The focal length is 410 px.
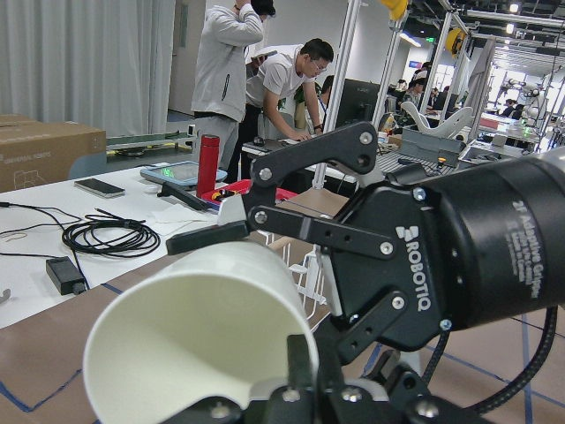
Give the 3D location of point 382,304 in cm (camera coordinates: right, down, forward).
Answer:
(4.2, 4.1, 18.0)

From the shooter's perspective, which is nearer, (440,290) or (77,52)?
(440,290)

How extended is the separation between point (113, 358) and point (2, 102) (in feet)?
12.092

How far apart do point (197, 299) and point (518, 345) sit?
2.603 ft

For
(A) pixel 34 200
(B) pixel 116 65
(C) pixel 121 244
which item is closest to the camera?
(C) pixel 121 244

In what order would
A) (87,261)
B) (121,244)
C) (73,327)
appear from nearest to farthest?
(73,327)
(87,261)
(121,244)

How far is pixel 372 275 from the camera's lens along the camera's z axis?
0.599 feet

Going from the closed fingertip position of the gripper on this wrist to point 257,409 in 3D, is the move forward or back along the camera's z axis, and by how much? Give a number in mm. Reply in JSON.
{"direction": "back", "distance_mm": 46}

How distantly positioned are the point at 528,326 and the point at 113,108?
401.3 cm

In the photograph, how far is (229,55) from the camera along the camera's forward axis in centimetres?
213.0

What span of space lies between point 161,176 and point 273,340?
4.517 feet

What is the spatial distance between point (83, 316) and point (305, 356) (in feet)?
2.027

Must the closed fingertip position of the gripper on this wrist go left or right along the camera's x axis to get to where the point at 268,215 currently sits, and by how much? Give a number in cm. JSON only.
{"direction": "left", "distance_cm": 1.9}

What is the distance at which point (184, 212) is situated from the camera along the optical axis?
50.88 inches

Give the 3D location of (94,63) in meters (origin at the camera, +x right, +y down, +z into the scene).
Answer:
(-1.721, -1.334, 3.665)

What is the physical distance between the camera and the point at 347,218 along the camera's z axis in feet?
0.603

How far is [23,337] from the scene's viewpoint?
0.584 meters

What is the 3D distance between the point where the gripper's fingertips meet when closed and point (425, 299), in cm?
6.0

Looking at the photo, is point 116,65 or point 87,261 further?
point 116,65

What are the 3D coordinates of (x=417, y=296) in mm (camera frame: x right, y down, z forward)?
(59, 38, 185)

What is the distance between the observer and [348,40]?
1116mm

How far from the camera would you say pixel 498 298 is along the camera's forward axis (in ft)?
0.551

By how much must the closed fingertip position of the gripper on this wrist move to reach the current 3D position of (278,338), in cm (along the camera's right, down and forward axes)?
(-1.6, 0.3, 3.7)

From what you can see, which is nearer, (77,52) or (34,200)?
(34,200)

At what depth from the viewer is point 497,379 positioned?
26.88 inches

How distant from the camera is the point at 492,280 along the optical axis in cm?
16.6

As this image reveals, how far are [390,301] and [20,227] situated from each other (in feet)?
3.626
